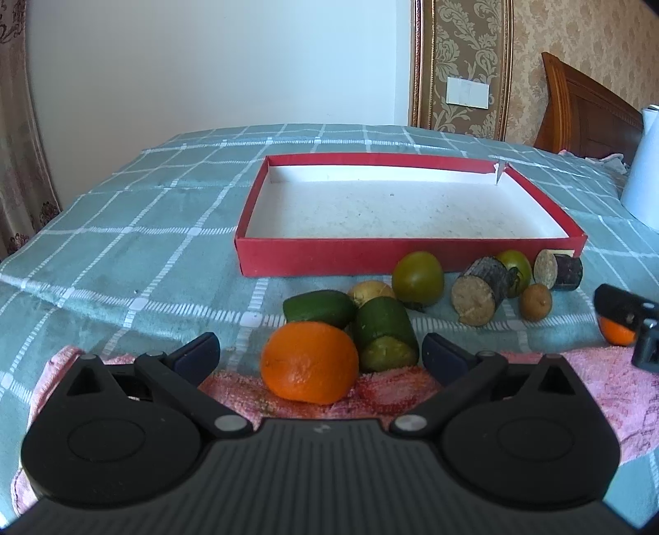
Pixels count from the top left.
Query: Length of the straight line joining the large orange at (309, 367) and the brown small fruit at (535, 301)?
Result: I'd say 16.0 centimeters.
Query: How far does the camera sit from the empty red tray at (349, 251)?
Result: Around 20.6 centimeters.
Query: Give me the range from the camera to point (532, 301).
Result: 17.2 centimeters.
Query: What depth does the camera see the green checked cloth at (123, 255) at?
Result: The camera is 25.0 centimeters from the green checked cloth at (123, 255).
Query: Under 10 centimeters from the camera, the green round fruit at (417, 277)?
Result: Nope
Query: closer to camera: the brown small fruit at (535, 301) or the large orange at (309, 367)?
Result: Looks like the large orange.
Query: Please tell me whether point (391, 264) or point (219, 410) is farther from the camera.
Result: I'd go with point (391, 264).
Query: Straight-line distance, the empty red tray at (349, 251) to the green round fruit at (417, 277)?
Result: I get 4.9 centimeters.
